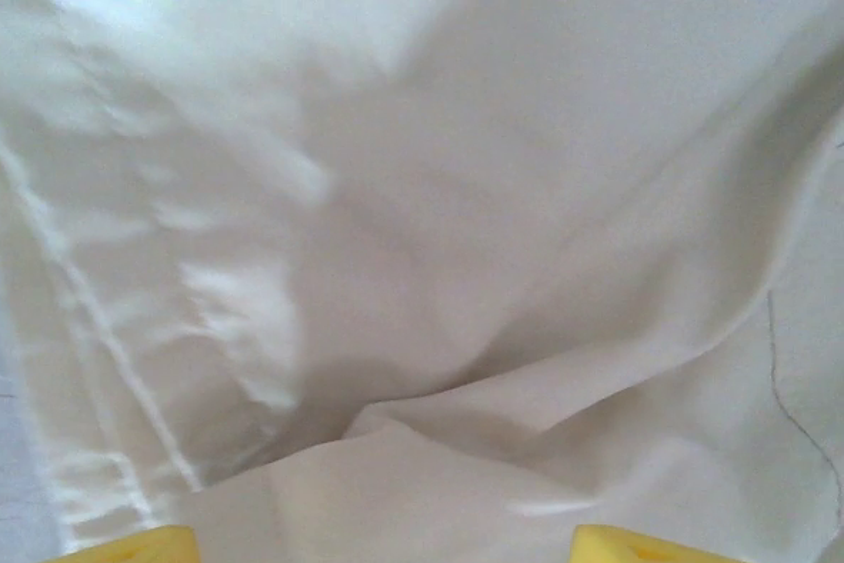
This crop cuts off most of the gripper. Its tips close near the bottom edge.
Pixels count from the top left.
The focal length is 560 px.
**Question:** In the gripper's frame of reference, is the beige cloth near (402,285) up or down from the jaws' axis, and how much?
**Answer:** 0.023 m up

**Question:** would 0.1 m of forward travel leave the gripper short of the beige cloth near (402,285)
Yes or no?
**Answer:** No

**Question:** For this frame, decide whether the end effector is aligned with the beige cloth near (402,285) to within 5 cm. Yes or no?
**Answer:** Yes

